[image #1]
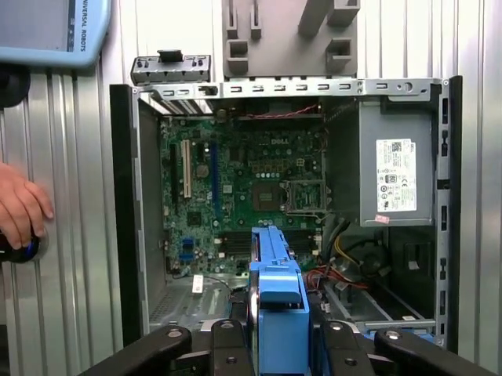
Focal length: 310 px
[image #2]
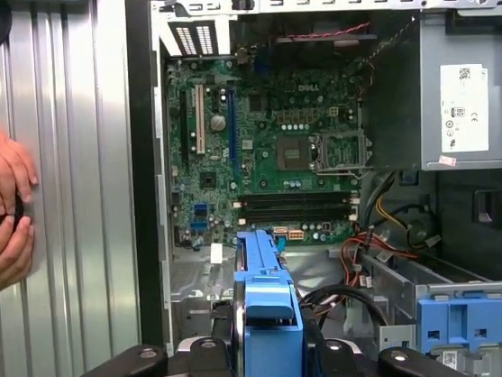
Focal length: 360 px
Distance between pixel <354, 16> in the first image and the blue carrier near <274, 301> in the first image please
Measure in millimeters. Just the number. 460
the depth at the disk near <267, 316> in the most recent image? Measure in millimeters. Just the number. 129
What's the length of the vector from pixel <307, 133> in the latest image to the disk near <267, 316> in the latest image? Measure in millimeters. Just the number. 355
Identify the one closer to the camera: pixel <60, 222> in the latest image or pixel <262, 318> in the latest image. pixel <262, 318> in the latest image
